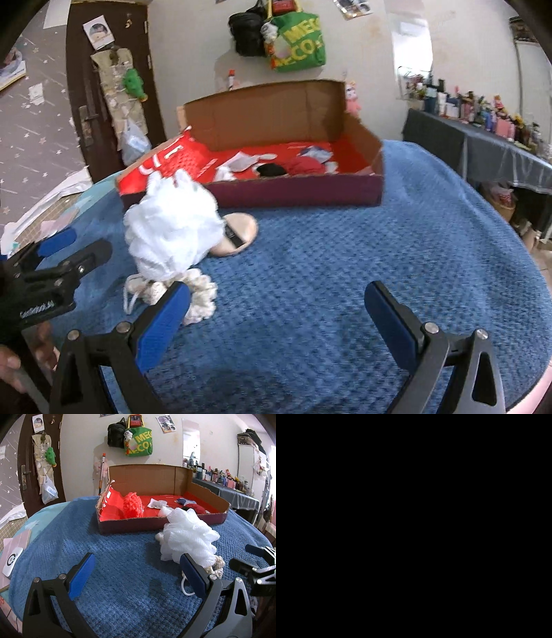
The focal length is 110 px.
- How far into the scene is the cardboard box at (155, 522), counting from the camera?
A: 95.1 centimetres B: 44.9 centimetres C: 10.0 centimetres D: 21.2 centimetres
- D: 21.2 centimetres
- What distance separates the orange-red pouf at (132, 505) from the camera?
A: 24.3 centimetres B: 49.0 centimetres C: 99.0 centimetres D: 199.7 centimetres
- A: 24.3 centimetres
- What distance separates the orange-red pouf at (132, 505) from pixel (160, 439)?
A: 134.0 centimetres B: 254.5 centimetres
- A: 134.0 centimetres
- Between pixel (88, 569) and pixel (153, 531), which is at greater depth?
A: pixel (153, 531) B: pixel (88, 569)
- A: pixel (153, 531)
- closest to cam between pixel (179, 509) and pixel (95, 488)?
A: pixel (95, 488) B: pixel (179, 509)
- B: pixel (179, 509)
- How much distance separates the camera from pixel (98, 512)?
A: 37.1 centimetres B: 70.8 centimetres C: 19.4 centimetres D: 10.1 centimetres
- C: 19.4 centimetres
